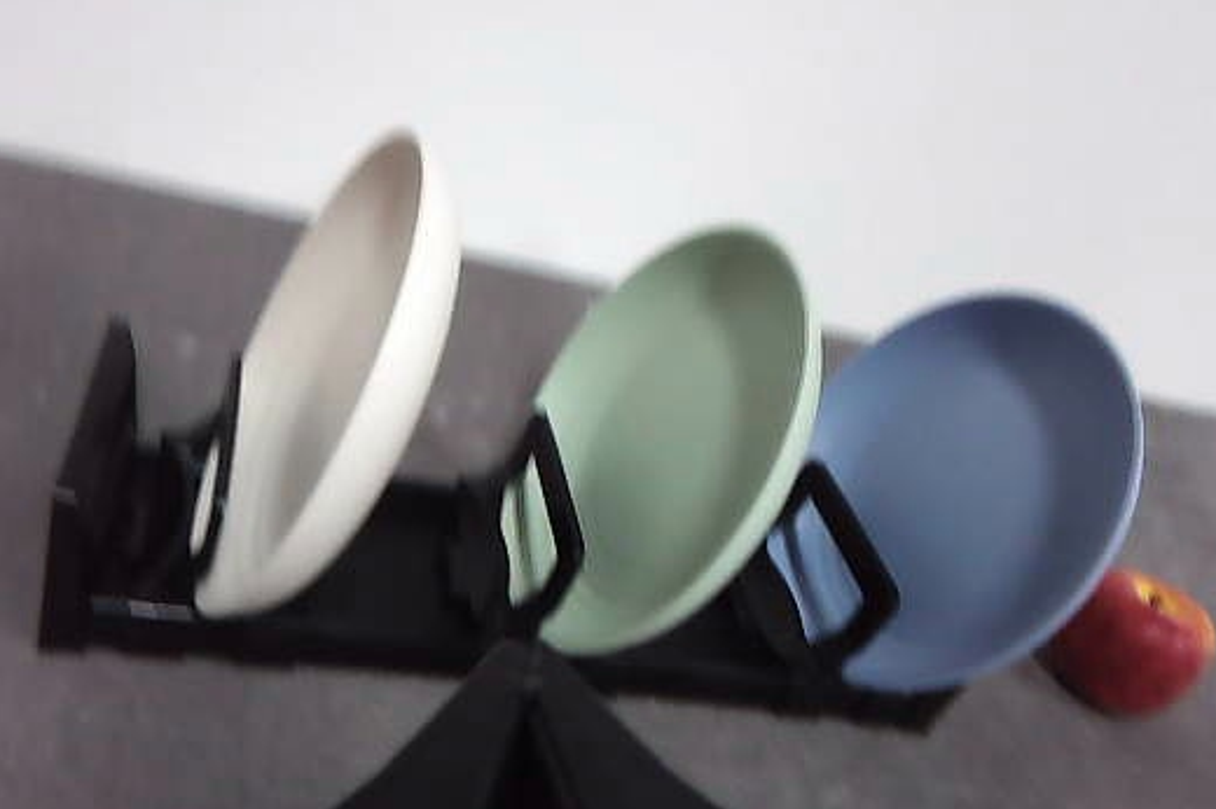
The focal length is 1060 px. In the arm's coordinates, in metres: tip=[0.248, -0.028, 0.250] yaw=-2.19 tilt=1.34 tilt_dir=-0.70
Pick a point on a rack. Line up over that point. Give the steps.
Rack: pixel (415, 588)
Going straight down, the gripper lands: below the picture
Gap right in the picture ~ 0.023 m
Gap up in the picture ~ 0.280 m
Picture right, in the arm's axes = (cos(yaw), sin(yaw)) = (cos(-2.19), sin(-2.19)) = (-0.580, -0.814)
Picture up, in the arm's axes = (-sin(yaw), cos(yaw)) = (0.814, -0.580)
Move = gap right * picture right + gap up * picture up = 0.023 * (-0.580, -0.814) + 0.280 * (0.814, -0.580) = (0.215, -0.181) m
Goal = tip + move = (0.248, -0.028) + (0.215, -0.181) = (0.463, -0.209) m
Distance to move = sqrt(0.215**2 + (-0.181)**2) = 0.281 m
Lined up before the move (within 0.02 m)? 0.281 >= 0.02, so no
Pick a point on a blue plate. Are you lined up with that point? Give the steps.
Blue plate: pixel (973, 487)
Going straight down, the gripper lands: below the picture
Gap right in the picture ~ 0.265 m
Gap up in the picture ~ 0.325 m
Picture right, in the arm's axes = (cos(yaw), sin(yaw)) = (cos(-2.19), sin(-2.19)) = (-0.580, -0.814)
Picture up, in the arm's axes = (-sin(yaw), cos(yaw)) = (0.814, -0.580)
Move = gap right * picture right + gap up * picture up = 0.265 * (-0.580, -0.814) + 0.325 * (0.814, -0.580) = (0.111, -0.404) m
Goal = tip + move = (0.248, -0.028) + (0.111, -0.404) = (0.359, -0.432) m
Distance to move = sqrt(0.111**2 + (-0.404)**2) = 0.419 m
Lined up (within 0.02 m)? 0.419 >= 0.02, so no
